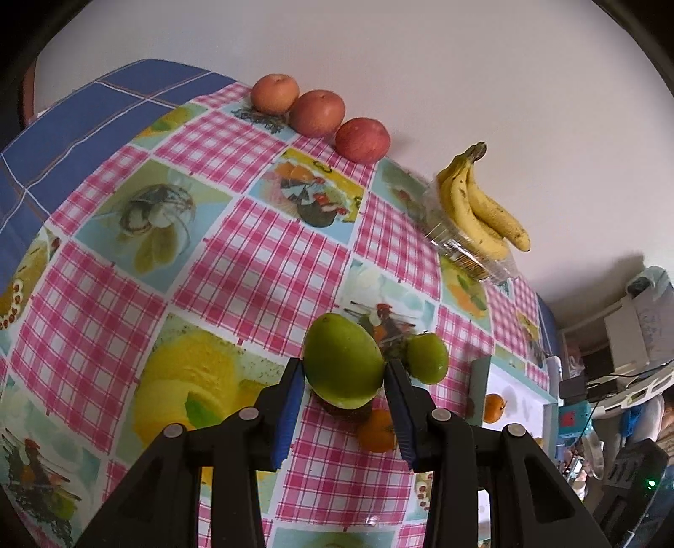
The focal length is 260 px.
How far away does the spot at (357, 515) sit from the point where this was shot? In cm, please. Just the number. 15.6
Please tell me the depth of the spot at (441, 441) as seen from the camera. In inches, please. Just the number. 2.6
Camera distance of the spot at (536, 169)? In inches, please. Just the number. 12.8
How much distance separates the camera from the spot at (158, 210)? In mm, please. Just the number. 176
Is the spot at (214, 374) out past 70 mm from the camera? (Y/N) Y
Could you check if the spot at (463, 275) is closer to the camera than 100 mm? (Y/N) N
